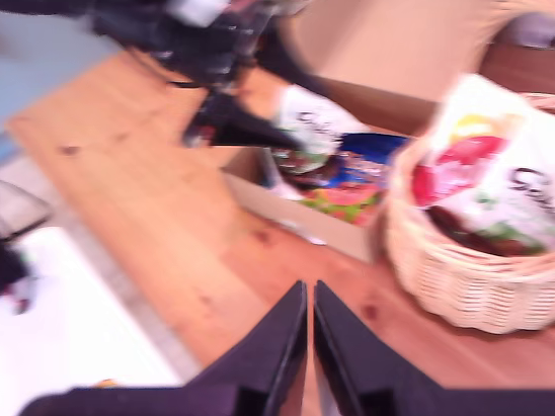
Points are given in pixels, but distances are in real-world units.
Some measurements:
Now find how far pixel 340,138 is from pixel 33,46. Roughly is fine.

169 cm

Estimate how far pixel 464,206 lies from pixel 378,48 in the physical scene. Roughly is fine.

30 cm

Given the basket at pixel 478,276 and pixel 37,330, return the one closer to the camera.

The basket at pixel 478,276

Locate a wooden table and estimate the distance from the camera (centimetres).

153,217, 61 cm

